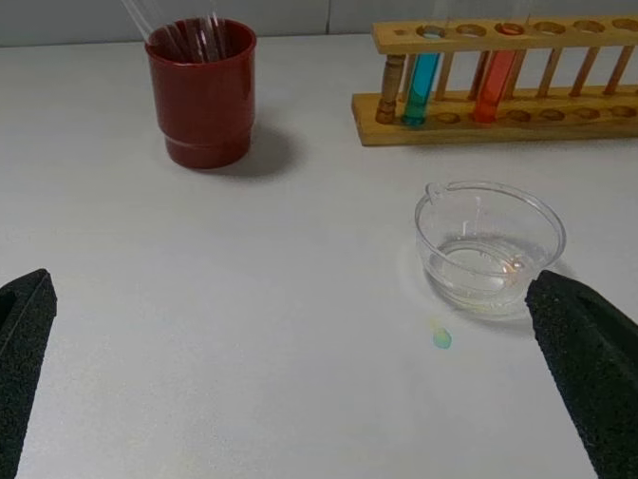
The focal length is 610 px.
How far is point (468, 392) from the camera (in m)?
0.337
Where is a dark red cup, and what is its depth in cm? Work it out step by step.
Location: (203, 89)
Edge pixels: (154, 102), (252, 89)
Apparent span = √((252 − 154)² + (102 − 89)²) = 99 px
Real span ≈ 7.4 cm
Depth = focal length × real span ÷ apparent span = 610 × 7.4 ÷ 99 = 45.6 cm
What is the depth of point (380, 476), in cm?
30.5
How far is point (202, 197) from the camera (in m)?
0.461
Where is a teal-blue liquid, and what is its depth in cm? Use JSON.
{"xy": [426, 61], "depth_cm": 46.3}
